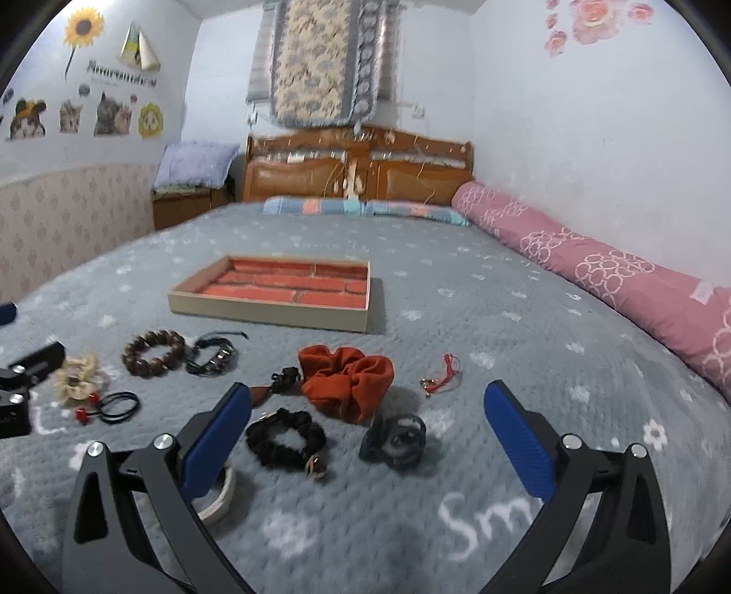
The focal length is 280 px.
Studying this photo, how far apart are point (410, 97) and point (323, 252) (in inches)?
72.67

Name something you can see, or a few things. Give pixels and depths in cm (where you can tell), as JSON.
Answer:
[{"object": "pink bolster", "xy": [616, 283]}, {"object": "black scrunchie", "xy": [286, 438], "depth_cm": 21.0}, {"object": "orange scrunchie", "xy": [346, 381], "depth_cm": 23.8}, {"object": "white watch band", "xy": [219, 500]}, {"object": "wooden headboard", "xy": [357, 168], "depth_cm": 191.1}, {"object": "red string charm", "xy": [451, 372]}]

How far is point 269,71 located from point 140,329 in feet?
7.600

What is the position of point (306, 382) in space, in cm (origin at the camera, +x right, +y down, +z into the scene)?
(-5.9, 8.1, 26.4)

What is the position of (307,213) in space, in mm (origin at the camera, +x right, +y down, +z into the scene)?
(-342, -503, 1557)

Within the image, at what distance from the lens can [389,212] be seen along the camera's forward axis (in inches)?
64.64

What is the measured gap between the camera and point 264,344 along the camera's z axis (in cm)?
34.1

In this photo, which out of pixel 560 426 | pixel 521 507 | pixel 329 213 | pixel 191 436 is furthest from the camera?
pixel 329 213

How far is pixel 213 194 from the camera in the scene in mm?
1692

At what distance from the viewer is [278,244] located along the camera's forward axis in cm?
84.2

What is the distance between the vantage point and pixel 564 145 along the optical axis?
91.3cm

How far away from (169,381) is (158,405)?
1.61 inches

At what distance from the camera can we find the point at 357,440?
218mm

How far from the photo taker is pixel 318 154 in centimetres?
192.0

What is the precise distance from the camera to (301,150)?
191.8 cm

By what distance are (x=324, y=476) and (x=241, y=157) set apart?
235.3 centimetres

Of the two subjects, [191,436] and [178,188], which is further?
[178,188]

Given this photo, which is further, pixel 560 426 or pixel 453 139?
pixel 453 139
